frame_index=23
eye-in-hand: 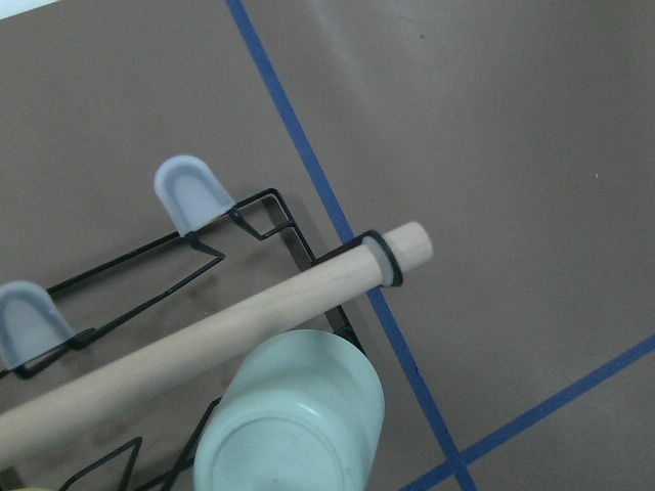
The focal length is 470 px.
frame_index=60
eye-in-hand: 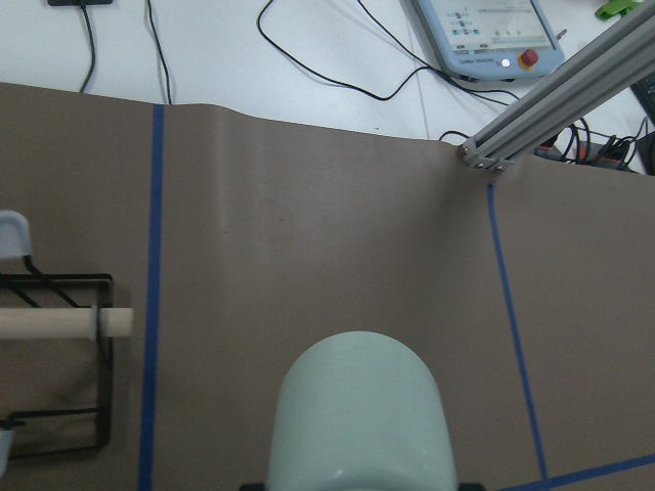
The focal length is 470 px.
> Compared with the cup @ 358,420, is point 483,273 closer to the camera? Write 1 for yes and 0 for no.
0
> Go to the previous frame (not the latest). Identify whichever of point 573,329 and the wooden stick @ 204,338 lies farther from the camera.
Point 573,329.
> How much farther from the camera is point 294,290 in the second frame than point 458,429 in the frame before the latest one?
0.130 meters.
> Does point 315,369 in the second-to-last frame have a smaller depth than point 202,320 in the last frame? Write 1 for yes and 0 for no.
1
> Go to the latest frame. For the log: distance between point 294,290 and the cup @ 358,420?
0.315 meters.
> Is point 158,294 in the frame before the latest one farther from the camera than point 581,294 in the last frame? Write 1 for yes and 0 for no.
0
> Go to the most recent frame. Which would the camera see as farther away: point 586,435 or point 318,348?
Point 586,435.
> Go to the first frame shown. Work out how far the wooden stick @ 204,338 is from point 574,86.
0.362 meters.
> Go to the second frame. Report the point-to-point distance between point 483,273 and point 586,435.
0.214 meters.
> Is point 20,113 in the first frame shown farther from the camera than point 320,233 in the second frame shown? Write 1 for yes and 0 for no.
0
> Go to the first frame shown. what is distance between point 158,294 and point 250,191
0.090 meters.
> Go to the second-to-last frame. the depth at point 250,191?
0.323 meters.
